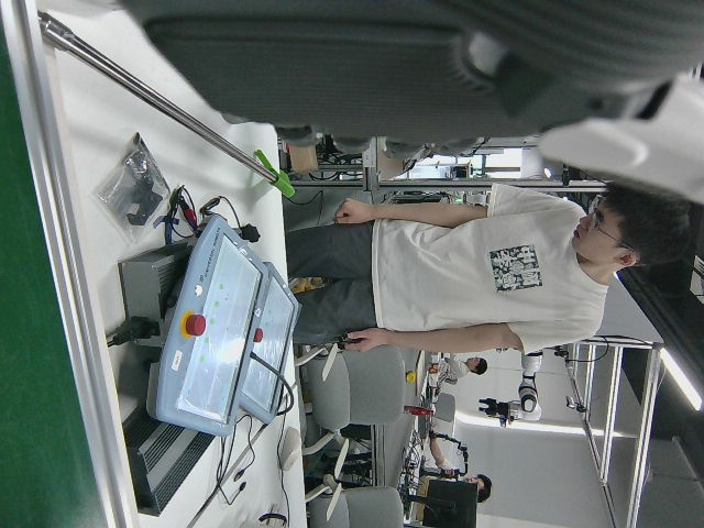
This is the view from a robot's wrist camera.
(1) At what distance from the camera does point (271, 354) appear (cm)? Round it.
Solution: 99
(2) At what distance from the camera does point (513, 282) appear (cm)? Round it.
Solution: 129
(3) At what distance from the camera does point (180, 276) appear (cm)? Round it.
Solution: 73
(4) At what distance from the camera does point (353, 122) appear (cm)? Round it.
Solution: 10
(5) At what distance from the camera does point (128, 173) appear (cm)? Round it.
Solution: 69
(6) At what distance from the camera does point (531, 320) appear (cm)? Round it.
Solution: 130
